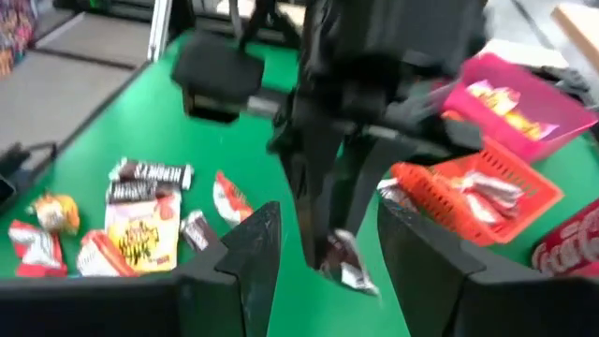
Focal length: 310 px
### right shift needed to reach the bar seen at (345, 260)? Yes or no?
Yes

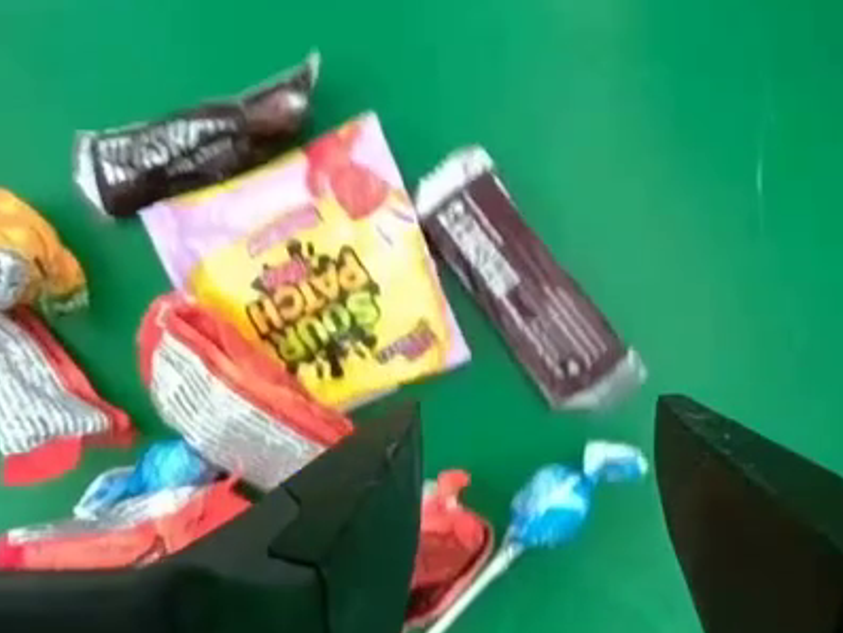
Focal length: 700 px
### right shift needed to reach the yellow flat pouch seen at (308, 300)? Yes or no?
No

